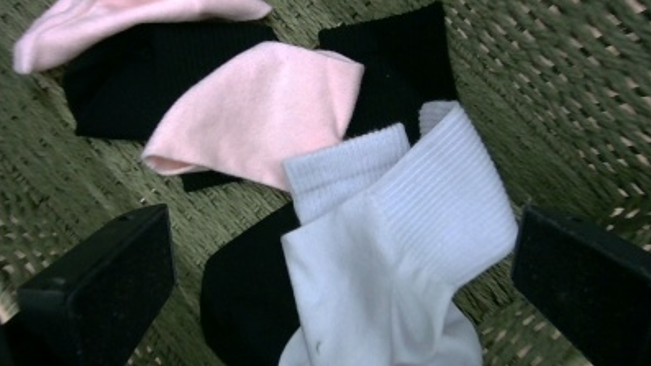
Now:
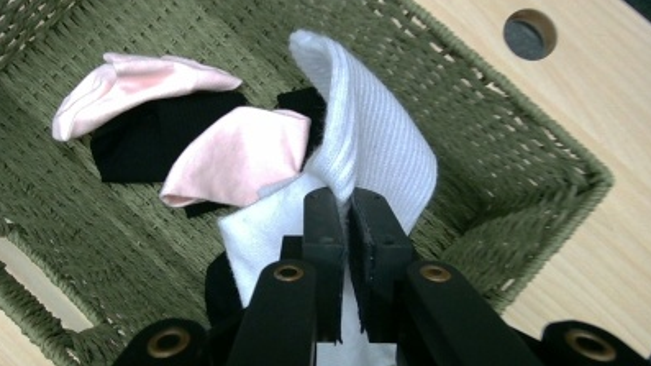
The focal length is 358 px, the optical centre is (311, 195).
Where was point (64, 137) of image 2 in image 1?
[26, 67]
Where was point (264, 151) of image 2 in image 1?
[295, 107]
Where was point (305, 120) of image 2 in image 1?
[356, 66]
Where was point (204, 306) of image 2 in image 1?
[198, 311]
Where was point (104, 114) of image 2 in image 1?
[78, 38]
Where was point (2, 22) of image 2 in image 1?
out of view
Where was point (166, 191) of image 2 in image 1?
[151, 150]
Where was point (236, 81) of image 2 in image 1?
[264, 7]
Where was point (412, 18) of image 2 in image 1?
out of view
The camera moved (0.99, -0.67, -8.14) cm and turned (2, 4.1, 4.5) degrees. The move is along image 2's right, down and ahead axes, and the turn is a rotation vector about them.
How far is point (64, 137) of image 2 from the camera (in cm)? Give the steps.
In image 1: (26, 67)
Lens distortion: small
Corrected for the turn = (26, 67) rotated by (-2, -4.1, -4.5) degrees = (-24, 98)
Disparity in x = -24 - 64 = -88 px
Pixels from centre = -24 - 311 = -335 px
Depth = (focal length * move right - pixels from centre * move ahead) / disparity = (358 * 0.99 - (-335) * (-8.14)) / (-88) = (354.42 - 2726.9) / (-88) = -2372.48 / (-88) = 27.0 cm
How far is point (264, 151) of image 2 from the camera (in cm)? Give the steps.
In image 1: (295, 107)
Lens distortion: small
Corrected for the turn = (295, 107) rotated by (-2, -4.1, -4.5) degrees = (263, 122)
Disparity in y = 122 - 151 = -29 px
Pixels from centre = 122 - 195 = -73 px
Depth = (focal length * move down - pixels from centre * move ahead) / disparity = (358 * (-0.67) - (-73) * (-8.14)) / (-29) = (-239.86 - 594.22) / (-29) = -834.08 / (-29) = 28.8 cm
